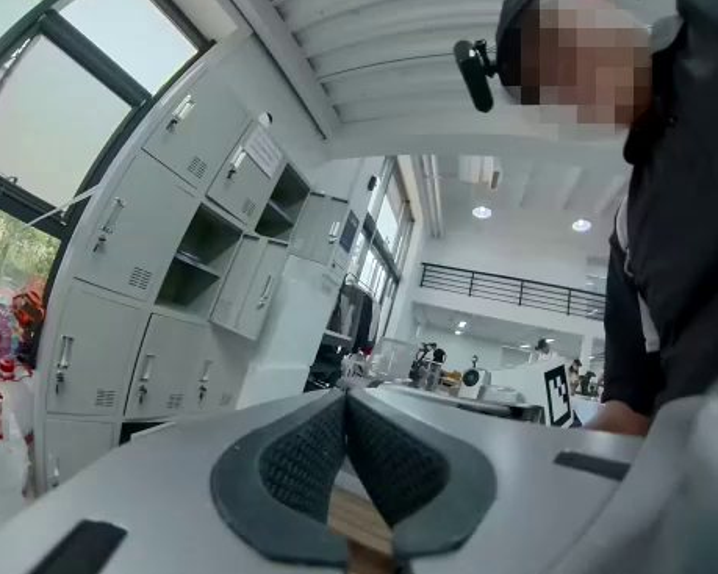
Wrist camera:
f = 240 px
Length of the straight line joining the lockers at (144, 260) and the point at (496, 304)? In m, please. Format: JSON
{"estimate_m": 6.24}
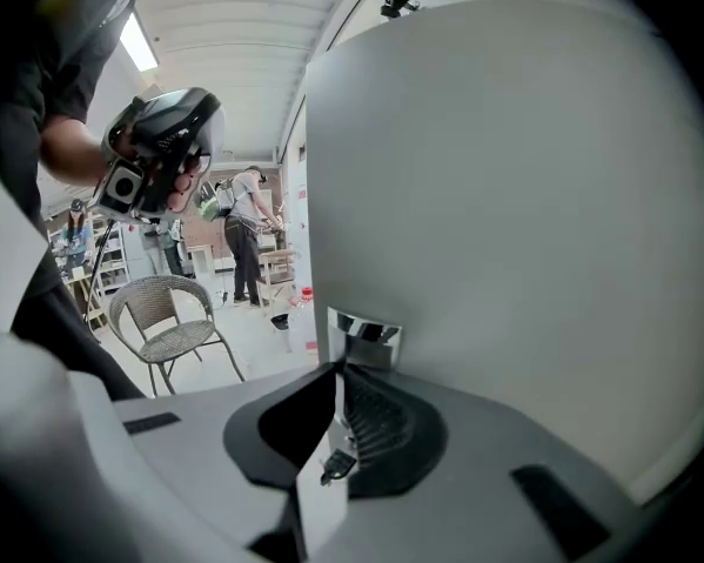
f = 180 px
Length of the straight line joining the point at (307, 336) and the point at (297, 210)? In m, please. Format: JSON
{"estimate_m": 0.90}
